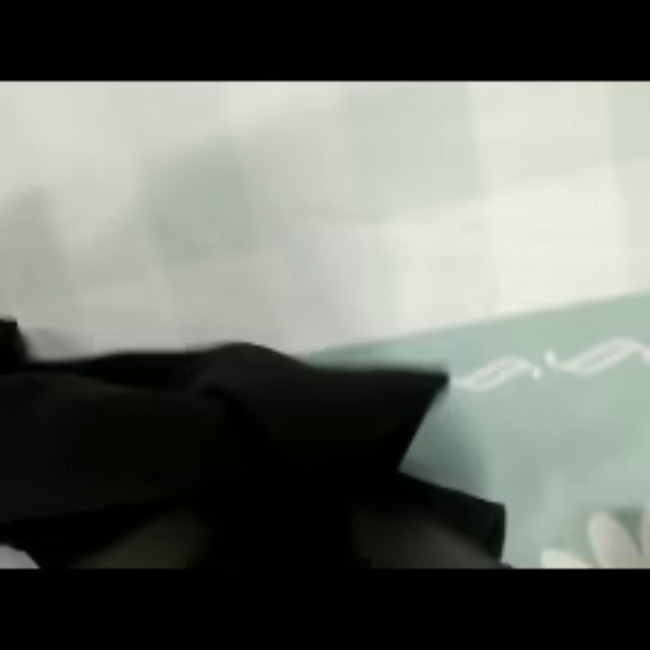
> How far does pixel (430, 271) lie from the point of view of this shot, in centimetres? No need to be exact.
~24 centimetres
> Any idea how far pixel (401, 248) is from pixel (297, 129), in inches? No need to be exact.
~2 inches
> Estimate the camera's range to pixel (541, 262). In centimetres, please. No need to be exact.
~23 centimetres
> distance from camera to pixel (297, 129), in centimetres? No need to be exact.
~24 centimetres
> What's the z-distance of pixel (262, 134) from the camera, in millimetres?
~245 millimetres
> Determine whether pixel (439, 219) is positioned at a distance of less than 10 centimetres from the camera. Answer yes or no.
no
